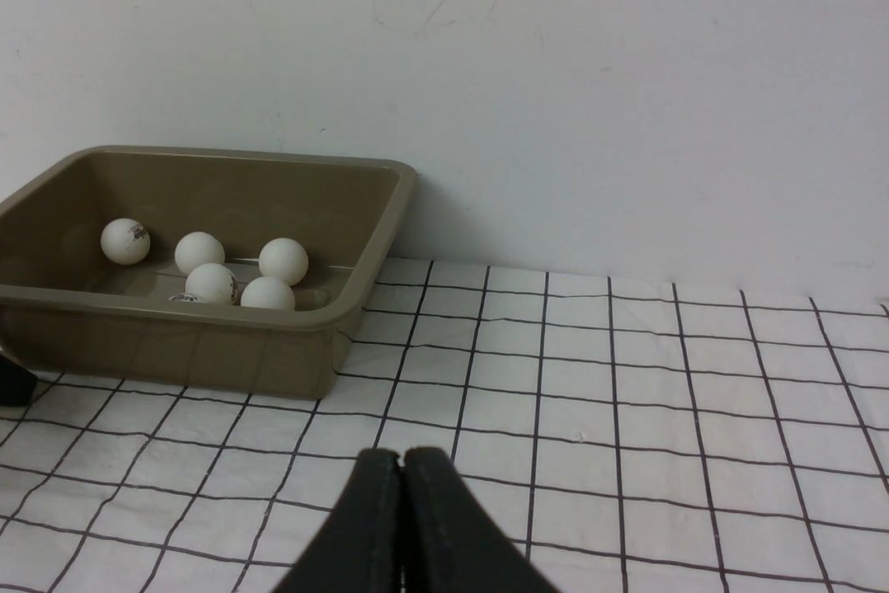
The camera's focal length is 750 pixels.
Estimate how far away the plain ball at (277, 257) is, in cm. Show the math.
True size ≈ 3.9 cm
Edges: (261, 251), (307, 268)
Size in pixels = √((307 − 261)² + (268 − 251)²) = 49 px
Depth = focal length × true size ÷ size in pixels = 750 × 3.9 ÷ 49 = 59.7 cm
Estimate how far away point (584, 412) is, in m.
0.482
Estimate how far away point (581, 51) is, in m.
0.516
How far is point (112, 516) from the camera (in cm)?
42.9
